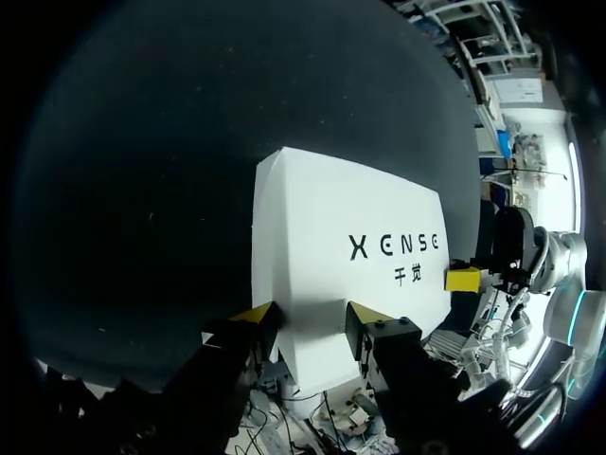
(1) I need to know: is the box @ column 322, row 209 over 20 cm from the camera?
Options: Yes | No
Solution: No
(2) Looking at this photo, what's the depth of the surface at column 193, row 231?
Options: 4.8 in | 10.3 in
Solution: 4.8 in
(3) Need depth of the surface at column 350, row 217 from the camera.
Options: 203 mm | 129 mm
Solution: 129 mm
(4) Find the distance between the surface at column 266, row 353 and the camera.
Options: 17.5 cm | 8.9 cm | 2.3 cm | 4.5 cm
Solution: 8.9 cm
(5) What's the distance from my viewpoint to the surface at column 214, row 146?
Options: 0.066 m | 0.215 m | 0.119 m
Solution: 0.119 m
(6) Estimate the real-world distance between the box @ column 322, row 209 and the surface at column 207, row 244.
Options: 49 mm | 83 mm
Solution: 83 mm
